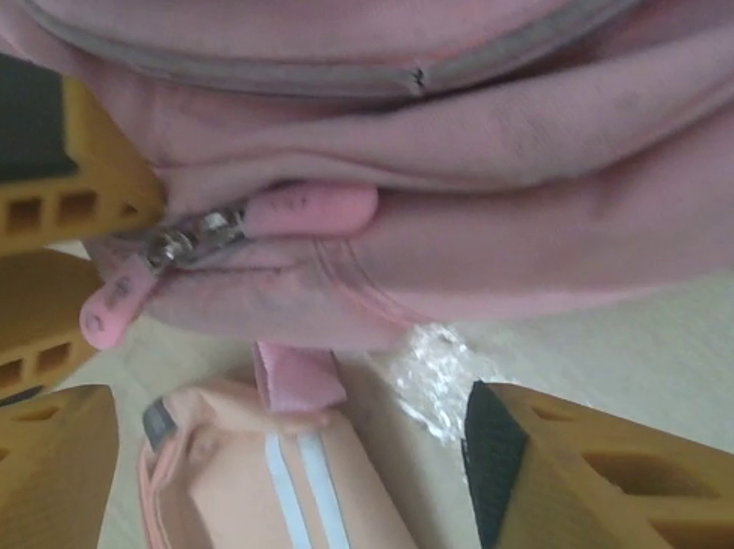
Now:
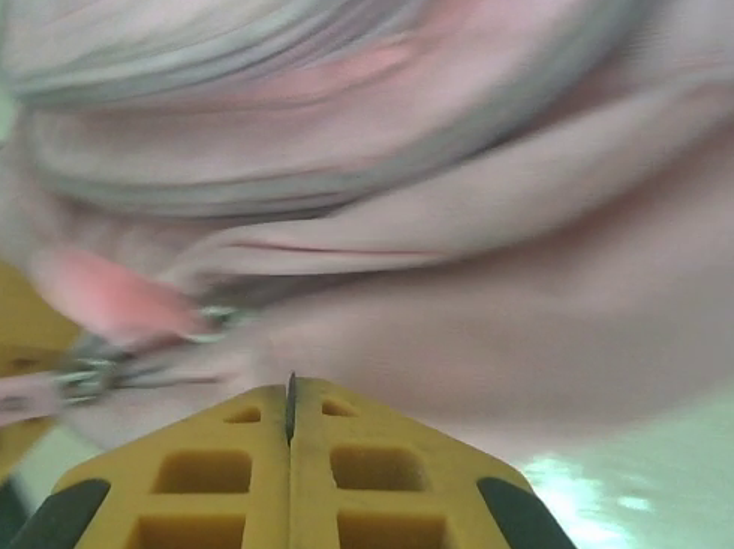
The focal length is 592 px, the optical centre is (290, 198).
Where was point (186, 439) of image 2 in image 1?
on the gripper
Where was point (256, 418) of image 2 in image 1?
on the gripper
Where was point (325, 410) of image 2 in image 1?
on the gripper
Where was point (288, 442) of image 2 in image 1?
on the gripper
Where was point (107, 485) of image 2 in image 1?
on the gripper
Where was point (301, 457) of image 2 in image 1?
on the gripper
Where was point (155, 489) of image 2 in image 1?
on the gripper
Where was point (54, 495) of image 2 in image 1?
on the gripper
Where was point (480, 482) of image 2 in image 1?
on the gripper
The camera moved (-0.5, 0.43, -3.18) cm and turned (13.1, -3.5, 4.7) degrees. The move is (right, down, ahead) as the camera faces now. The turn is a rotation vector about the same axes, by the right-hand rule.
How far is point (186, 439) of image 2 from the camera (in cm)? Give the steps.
In image 1: it moves with the camera, so can't triangulate
Depth ~ 7.2 cm
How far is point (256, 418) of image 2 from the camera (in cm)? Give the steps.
In image 1: it moves with the camera, so can't triangulate
Depth ~ 8.1 cm
